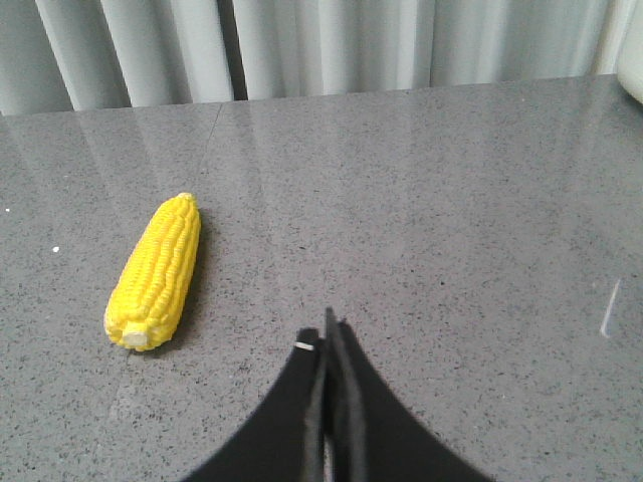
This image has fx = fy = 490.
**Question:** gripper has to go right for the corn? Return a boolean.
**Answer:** False

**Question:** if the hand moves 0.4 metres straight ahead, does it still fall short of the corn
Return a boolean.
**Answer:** False

